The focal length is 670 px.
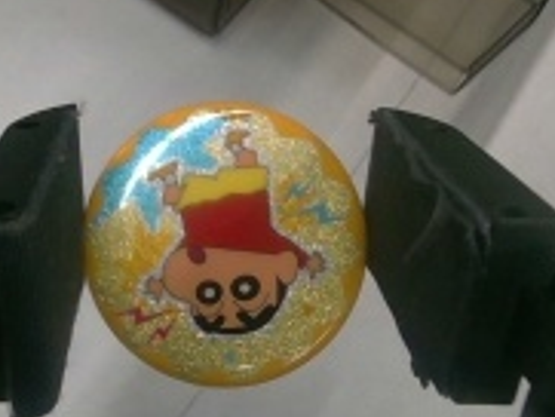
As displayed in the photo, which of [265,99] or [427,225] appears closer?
[427,225]

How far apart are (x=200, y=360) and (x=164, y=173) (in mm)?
26

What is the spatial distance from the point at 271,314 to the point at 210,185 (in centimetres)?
2.0

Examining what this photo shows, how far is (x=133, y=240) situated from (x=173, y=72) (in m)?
0.109

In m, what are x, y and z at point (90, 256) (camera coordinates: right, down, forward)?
(-0.026, 0.007, 0.091)

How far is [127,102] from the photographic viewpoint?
0.183 metres

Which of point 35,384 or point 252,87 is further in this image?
point 252,87

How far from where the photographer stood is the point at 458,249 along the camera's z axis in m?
0.080

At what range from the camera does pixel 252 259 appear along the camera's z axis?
0.093 m

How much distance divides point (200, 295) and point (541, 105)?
15.3cm

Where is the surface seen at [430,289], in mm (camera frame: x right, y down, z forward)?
(18, 10, 86)

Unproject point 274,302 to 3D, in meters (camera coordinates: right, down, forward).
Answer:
(-0.001, 0.013, 0.093)

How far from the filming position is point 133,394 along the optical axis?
0.155 m

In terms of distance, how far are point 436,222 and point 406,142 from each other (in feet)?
0.051

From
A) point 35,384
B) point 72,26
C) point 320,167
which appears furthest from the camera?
point 72,26

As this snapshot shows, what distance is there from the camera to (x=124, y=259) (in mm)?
90

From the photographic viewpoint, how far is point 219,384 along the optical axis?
0.303 feet

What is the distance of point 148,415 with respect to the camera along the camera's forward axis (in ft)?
0.506

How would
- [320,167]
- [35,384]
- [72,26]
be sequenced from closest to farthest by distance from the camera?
[35,384] → [320,167] → [72,26]

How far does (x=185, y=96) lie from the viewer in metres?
0.187

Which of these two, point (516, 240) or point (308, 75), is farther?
point (308, 75)

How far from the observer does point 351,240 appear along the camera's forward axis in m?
0.096
